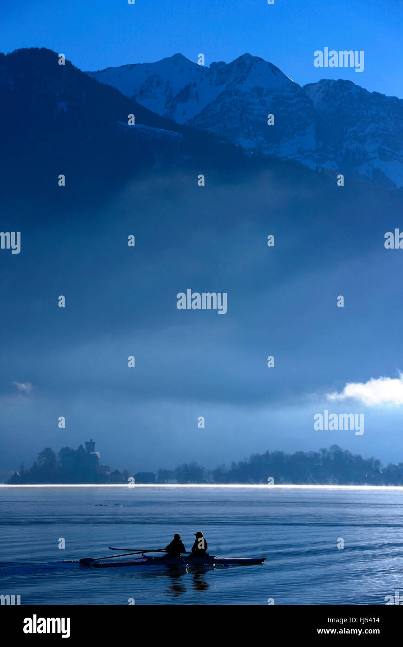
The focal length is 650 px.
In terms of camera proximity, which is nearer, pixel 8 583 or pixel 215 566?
pixel 8 583

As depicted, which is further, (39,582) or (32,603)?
(39,582)

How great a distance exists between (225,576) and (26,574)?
56.4ft

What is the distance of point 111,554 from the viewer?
70938mm

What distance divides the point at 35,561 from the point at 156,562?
43.3ft

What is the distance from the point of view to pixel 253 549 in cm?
7744

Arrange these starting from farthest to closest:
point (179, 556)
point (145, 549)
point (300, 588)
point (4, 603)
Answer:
point (145, 549) → point (179, 556) → point (300, 588) → point (4, 603)

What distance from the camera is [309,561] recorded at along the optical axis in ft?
224

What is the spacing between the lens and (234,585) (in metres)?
51.9

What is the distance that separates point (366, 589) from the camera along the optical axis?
5141 centimetres

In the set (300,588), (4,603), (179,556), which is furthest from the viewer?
(179,556)

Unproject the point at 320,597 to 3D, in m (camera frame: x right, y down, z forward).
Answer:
(8.63, 19.87, 46.81)

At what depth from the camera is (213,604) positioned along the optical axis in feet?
145

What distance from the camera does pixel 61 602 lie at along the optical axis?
43625 mm

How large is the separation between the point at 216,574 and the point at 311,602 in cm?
1523

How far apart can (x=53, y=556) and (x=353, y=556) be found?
1350 inches

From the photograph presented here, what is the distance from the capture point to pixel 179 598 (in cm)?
4612

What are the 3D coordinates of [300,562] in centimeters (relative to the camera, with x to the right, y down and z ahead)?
(1015, 2464, 6650)

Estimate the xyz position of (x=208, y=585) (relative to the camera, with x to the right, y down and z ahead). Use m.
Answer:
(0.57, 21.28, 52.53)

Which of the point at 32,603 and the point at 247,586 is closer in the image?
the point at 32,603
